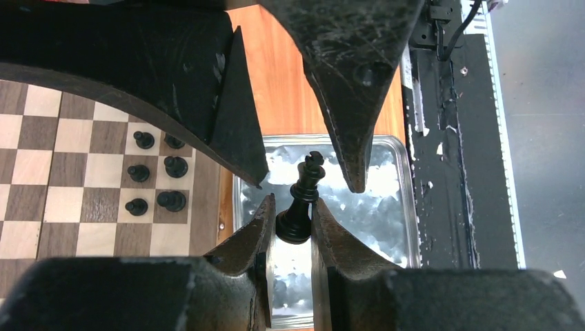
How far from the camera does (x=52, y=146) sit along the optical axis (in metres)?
0.260

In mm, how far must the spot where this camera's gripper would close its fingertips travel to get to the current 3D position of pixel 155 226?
173

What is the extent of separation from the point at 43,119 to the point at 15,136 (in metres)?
0.026

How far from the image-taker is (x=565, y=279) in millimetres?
340

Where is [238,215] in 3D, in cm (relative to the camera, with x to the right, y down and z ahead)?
(-5.8, 4.6, 29.2)

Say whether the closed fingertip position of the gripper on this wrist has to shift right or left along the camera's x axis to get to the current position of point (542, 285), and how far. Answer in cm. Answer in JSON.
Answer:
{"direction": "right", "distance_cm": 2.9}

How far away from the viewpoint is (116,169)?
26.5 centimetres

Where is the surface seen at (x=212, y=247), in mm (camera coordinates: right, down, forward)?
(-77, 71, 269)

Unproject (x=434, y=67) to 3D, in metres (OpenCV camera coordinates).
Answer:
(0.167, -0.123, 0.364)

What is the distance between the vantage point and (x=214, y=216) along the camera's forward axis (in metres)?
0.273

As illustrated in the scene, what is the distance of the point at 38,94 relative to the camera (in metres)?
0.265

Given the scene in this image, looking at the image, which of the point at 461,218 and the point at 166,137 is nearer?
the point at 166,137

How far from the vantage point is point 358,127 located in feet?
0.291

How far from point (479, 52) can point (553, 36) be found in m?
0.119

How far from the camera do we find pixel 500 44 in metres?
0.381

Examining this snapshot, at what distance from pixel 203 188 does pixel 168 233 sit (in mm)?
49

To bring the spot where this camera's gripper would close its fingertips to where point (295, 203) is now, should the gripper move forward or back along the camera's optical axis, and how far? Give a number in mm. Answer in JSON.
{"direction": "back", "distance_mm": 19}

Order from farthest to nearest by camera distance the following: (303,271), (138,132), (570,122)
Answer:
1. (570,122)
2. (138,132)
3. (303,271)

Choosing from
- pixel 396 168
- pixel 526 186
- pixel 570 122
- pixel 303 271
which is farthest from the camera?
pixel 570 122

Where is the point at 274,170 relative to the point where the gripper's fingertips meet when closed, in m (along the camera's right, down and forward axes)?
(-0.022, -0.015, 0.156)

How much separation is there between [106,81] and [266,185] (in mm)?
235

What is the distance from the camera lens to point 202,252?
0.268 metres

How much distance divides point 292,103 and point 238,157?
0.215 metres

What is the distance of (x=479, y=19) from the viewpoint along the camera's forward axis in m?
0.382

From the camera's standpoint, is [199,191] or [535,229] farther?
[535,229]

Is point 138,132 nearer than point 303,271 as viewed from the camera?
No

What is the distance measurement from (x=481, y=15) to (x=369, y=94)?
0.421 m
